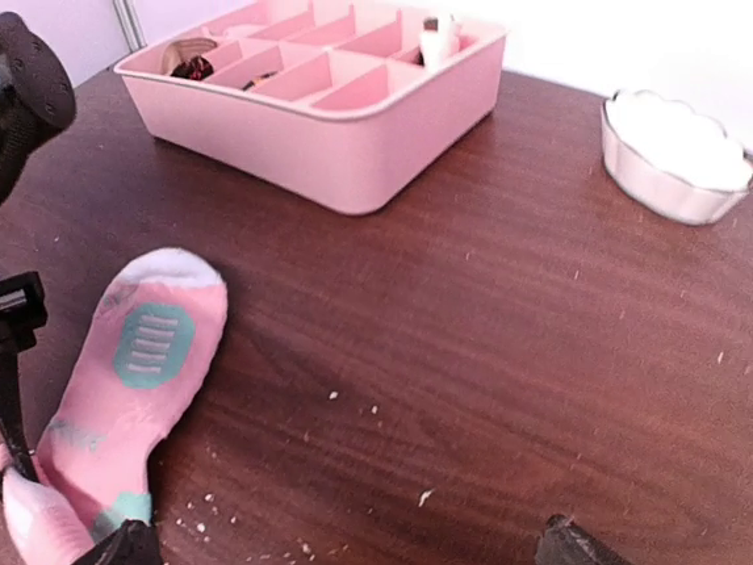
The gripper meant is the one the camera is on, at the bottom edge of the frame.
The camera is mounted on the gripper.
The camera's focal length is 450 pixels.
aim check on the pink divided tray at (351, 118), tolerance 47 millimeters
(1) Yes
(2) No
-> (2)
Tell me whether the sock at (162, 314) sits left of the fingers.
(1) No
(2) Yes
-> (2)
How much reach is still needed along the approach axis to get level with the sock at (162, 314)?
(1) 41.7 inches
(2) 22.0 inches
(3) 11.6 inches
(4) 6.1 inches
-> (4)
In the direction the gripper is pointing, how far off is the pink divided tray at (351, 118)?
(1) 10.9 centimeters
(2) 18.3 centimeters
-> (2)
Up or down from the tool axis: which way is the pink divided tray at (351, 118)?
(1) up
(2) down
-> (1)
